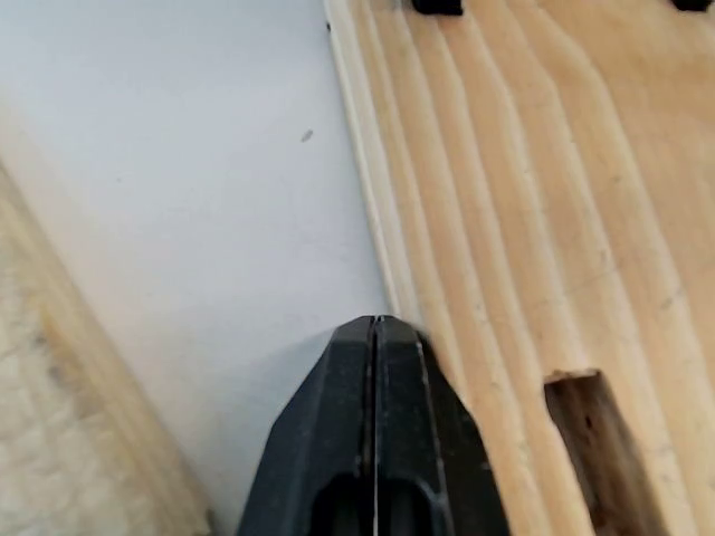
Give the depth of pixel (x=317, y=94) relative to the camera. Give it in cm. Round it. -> 11 centimeters
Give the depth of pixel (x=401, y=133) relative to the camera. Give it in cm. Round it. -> 10 centimeters
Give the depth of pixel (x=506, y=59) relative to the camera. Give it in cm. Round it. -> 11 centimeters
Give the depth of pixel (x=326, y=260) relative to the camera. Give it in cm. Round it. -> 10 centimeters
